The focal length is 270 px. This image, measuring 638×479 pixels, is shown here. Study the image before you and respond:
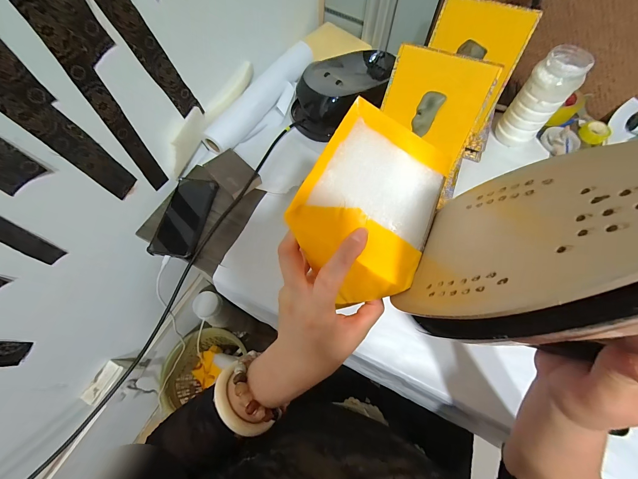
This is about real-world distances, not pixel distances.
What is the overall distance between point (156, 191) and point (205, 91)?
0.22 metres

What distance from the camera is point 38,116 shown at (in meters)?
0.33

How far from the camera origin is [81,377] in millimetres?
569

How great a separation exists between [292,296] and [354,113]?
0.18 m

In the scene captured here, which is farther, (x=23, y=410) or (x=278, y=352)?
(x=23, y=410)

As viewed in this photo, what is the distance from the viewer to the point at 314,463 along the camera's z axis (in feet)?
0.83

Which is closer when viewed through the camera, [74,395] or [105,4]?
[105,4]

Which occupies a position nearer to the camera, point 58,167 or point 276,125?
point 58,167

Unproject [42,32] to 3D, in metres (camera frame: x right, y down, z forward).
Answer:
(-0.309, -0.230, 0.306)

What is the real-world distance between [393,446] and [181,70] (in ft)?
2.12

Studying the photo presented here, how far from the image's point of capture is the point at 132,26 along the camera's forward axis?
1.254ft

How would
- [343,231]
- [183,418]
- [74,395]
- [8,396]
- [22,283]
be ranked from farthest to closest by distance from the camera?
[74,395] → [8,396] → [22,283] → [183,418] → [343,231]

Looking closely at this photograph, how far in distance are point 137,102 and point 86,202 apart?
176 mm

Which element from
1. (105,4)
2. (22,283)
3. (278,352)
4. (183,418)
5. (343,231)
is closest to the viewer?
(343,231)

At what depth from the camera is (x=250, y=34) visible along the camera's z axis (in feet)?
1.98

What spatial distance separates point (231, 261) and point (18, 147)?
0.30 m

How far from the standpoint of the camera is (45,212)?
1.259 ft

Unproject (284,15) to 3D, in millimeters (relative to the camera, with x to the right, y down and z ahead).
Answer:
(-83, -542, 664)

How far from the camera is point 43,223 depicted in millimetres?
387

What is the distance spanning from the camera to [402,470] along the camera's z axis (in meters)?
0.27

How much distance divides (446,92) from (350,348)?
41.1 centimetres

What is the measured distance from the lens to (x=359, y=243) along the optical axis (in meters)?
0.20

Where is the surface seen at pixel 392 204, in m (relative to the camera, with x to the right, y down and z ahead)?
(0.063, -0.030, 0.234)
